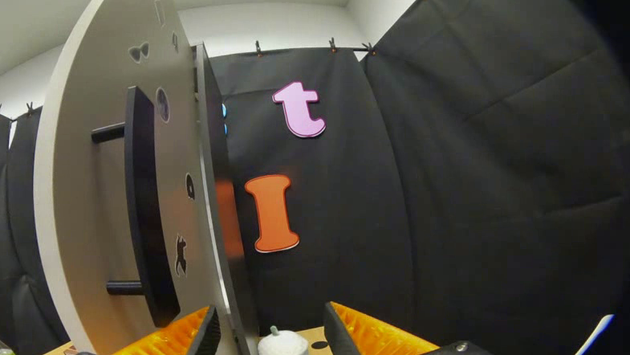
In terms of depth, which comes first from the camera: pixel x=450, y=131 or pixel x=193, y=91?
pixel x=193, y=91

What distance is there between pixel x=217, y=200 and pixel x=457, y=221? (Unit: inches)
32 inches

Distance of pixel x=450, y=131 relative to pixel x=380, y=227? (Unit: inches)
20 inches

